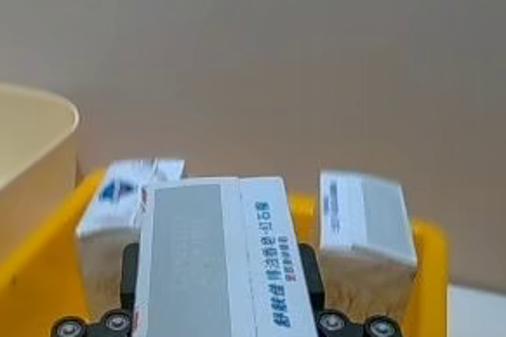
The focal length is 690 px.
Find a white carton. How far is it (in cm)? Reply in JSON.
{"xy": [223, 322], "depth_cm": 13.2}
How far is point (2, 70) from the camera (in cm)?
46.0
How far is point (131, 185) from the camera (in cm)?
27.8
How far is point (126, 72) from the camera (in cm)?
42.6
